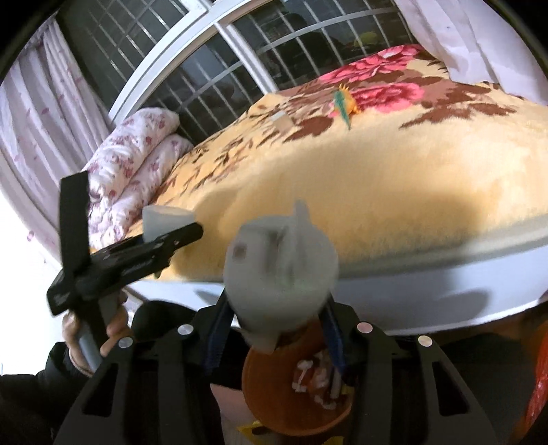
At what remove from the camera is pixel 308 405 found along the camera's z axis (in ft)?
1.33

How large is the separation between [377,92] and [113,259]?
0.49m

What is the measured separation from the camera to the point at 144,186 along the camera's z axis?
0.63 m

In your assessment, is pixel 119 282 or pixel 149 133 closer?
pixel 119 282

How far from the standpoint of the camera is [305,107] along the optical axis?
1.487 ft

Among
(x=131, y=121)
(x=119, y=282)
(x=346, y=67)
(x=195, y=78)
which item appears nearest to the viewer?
(x=119, y=282)

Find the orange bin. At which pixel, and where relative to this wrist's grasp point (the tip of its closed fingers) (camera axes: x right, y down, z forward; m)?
(295,404), offset (0.045, 0.372, 0.266)

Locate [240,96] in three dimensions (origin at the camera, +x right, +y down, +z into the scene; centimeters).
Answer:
(-16.6, -64.5, 79.8)

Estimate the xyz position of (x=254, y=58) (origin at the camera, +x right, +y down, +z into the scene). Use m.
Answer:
(-0.079, -0.639, 0.545)

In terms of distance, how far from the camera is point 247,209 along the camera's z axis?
22.3cm

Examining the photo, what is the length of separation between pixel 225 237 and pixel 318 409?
500mm

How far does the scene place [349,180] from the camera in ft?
0.55

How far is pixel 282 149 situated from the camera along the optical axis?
0.35 metres

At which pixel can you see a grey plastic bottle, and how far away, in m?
(281, 270), 0.086 m

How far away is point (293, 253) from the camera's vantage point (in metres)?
0.09

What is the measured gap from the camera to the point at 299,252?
8.6 cm

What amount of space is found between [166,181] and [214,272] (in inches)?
23.06

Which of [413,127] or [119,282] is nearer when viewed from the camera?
[119,282]

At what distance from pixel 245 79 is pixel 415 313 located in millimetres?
1007
